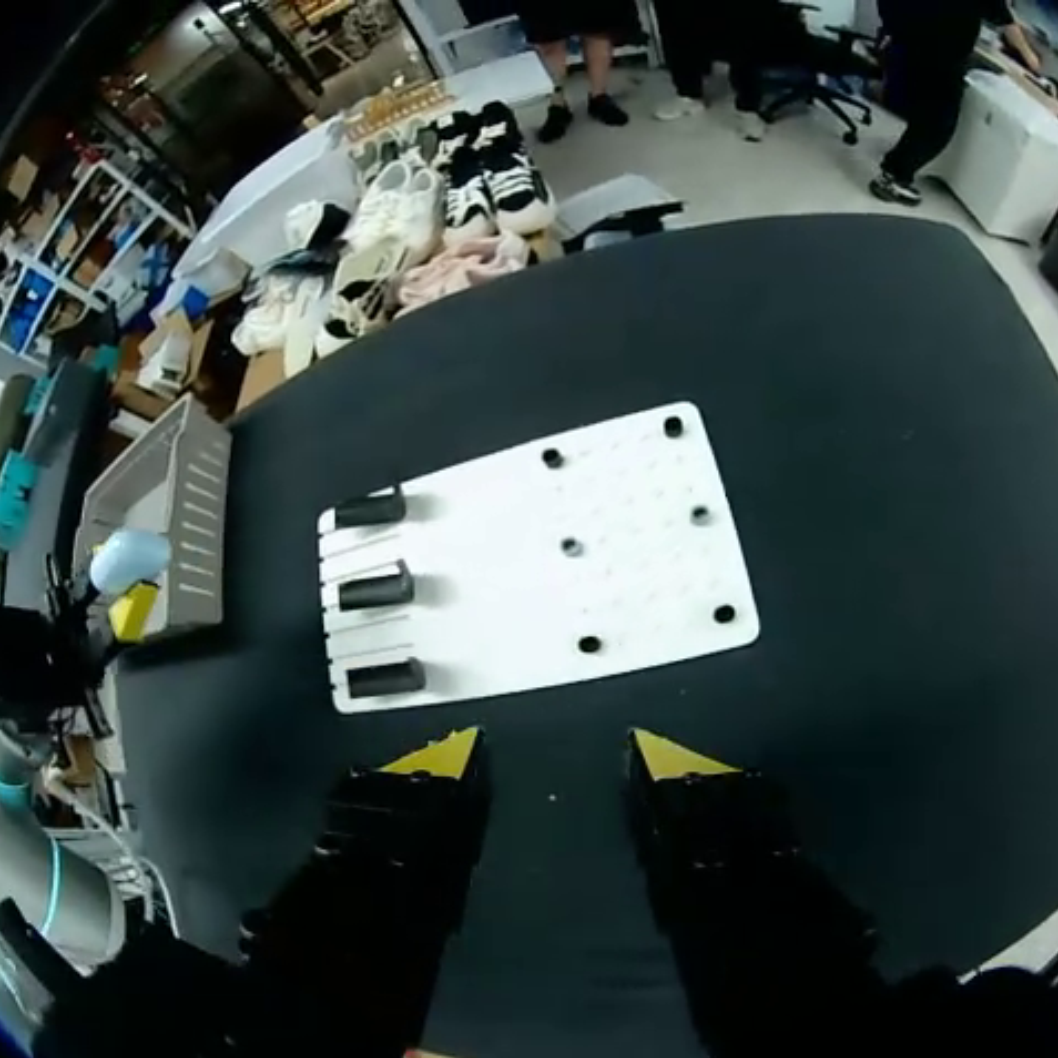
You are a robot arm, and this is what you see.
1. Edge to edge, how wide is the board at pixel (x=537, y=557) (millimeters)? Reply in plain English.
The real-world width of the board at pixel (x=537, y=557) is close to 158 millimeters.
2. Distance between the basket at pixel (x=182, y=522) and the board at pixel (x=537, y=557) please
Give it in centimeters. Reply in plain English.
The distance of the basket at pixel (x=182, y=522) from the board at pixel (x=537, y=557) is about 34.6 centimeters.
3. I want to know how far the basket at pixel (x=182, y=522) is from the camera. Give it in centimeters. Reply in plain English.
The distance between the lens and the basket at pixel (x=182, y=522) is 33.8 centimeters.
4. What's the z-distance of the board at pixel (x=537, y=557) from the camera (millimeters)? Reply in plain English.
Measured from the camera, the board at pixel (x=537, y=557) is 294 millimeters away.
